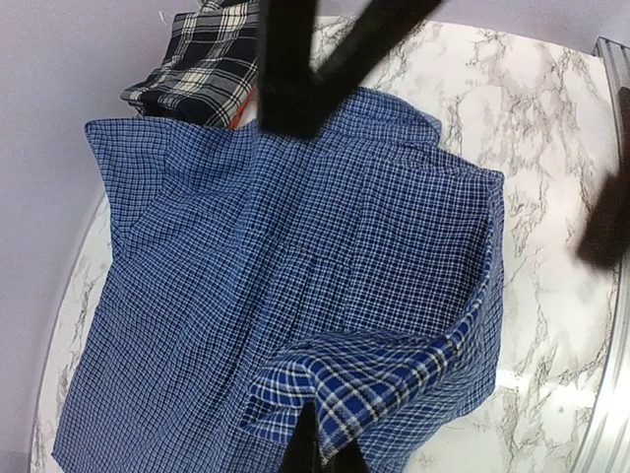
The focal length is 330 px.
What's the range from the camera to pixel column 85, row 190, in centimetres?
45.3 cm
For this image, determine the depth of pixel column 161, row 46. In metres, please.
0.499 m
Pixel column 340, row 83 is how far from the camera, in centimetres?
6.8 cm
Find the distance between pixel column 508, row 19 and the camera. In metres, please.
0.351 m
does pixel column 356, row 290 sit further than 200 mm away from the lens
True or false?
true
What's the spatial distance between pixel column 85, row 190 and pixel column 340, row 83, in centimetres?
55.6 cm
